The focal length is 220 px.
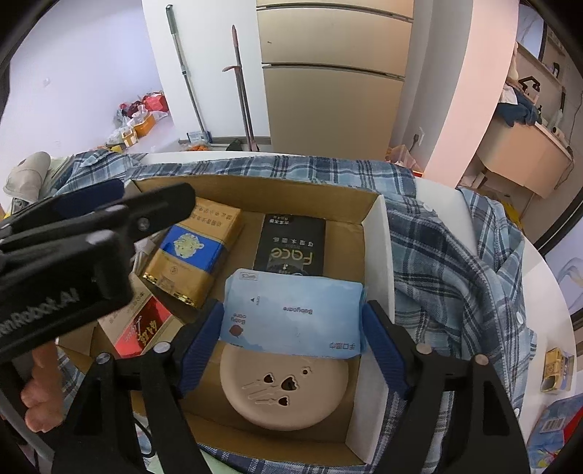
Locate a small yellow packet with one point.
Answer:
[556, 370]

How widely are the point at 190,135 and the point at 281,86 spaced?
1143mm

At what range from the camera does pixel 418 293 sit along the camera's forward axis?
14.9 centimetres

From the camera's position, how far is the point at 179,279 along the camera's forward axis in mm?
148

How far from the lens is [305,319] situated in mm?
108

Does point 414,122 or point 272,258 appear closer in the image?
point 272,258

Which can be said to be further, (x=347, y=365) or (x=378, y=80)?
(x=378, y=80)

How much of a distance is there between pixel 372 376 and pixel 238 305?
8.6 centimetres

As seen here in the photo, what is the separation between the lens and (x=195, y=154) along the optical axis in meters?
0.274

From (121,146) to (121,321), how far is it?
2587 millimetres

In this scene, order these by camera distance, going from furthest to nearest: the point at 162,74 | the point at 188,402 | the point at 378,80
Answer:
the point at 162,74
the point at 378,80
the point at 188,402

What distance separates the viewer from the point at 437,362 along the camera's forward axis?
61 mm

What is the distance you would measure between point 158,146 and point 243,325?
2164 millimetres

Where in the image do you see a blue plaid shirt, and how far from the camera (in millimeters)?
(455, 263), 135 millimeters

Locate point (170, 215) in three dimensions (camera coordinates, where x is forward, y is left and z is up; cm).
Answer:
(8.9, 5.3, 1.3)

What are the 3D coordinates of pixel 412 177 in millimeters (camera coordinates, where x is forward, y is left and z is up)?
(227, -142, 78)

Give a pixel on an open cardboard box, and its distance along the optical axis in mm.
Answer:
(375,232), 155 mm

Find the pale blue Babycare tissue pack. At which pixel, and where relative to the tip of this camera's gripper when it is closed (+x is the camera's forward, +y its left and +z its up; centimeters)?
(292, 317), offset (-2.1, 0.0, -0.1)

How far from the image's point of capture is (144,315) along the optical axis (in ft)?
0.421

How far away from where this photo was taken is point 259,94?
1.148 meters

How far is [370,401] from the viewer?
9.6 cm
